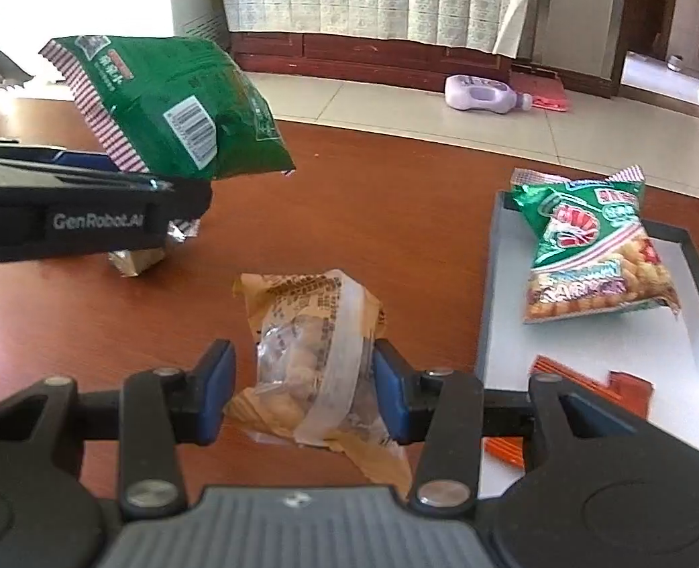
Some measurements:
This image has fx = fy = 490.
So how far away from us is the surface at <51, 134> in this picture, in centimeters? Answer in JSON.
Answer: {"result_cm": 53.3}
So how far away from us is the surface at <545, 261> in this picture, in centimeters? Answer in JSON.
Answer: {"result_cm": 31.6}
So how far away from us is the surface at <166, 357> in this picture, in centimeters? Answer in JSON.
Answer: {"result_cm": 30.3}
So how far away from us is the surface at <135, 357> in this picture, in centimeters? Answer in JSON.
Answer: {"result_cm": 30.1}
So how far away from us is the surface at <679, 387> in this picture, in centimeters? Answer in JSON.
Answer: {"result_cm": 27.8}
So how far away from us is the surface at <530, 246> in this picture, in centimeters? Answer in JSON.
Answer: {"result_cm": 37.8}
